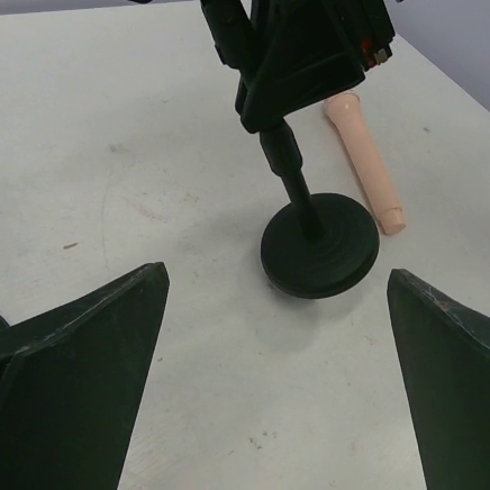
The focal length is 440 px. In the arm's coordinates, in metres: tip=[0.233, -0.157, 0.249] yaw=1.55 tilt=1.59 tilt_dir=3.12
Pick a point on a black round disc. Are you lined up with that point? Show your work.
Black round disc: at (308, 270)
Spot straight below the gripper: (186, 446)
Error right in the picture ≈ 0.074 m
Error up in the picture ≈ 0.132 m
Picture right, in the arm's axes = (cos(yaw), sin(yaw)) = (cos(1.55), sin(1.55)) = (0.021, 1.000)
Picture up, in the arm's axes = (-sin(yaw), cos(yaw)) = (-1.000, 0.021)
Move = error right × picture right + error up × picture up = 0.074 × (0.021, 1.000) + 0.132 × (-1.000, 0.021) = (-0.130, 0.077) m
Goal = tip + move = (0.233, -0.157) + (-0.130, 0.077) = (0.103, -0.080) m
Distance to move = √((-0.130)² + 0.077²) = 0.151 m
Lined up (within 0.02 m)? 0.151 ≥ 0.02, so no
